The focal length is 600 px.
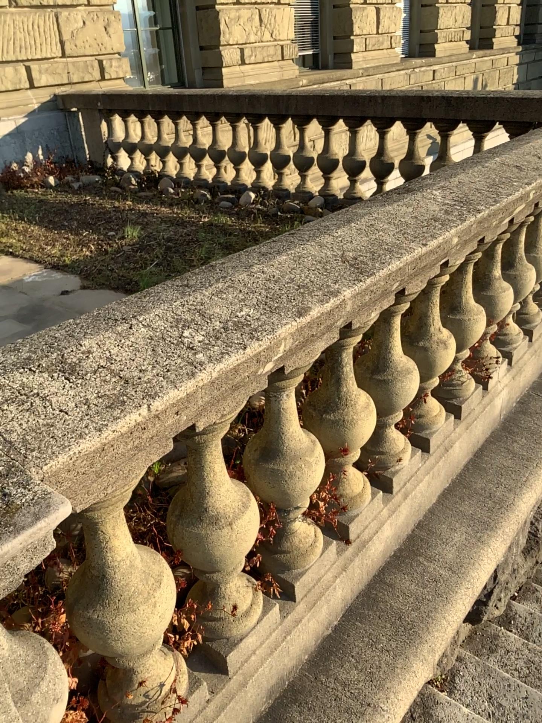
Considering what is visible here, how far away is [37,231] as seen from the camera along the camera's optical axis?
4.40 metres

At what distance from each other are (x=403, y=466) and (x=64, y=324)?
1.27 metres

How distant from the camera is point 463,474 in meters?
2.27

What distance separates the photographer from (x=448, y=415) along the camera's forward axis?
2.19 metres

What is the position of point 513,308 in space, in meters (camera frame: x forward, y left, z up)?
(2.41, -0.98, 0.18)

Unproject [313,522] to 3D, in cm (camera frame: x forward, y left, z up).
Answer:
(169, -12, -48)

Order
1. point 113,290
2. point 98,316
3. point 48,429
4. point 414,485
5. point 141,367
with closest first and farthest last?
1. point 48,429
2. point 141,367
3. point 98,316
4. point 414,485
5. point 113,290

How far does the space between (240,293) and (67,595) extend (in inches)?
25.2

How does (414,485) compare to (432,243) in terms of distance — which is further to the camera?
(414,485)

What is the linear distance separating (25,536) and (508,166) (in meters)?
1.79

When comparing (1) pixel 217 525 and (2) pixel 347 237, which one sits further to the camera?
(2) pixel 347 237

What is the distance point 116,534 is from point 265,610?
0.57 m

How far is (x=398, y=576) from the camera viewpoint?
6.01 feet

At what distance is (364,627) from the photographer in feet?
5.52

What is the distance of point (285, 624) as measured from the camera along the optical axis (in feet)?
4.97

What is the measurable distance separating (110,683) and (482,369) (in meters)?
1.76

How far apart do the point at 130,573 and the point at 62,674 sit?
192mm

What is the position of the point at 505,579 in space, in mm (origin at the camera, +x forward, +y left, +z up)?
(2943, -1154, -1104)

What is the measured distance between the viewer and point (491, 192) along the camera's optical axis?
67.6 inches

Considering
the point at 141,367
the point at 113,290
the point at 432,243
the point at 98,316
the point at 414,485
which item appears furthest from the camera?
the point at 113,290

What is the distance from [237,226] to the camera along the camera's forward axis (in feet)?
13.7

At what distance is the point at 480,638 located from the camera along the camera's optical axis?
8.08ft

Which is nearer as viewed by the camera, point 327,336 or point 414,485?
point 327,336
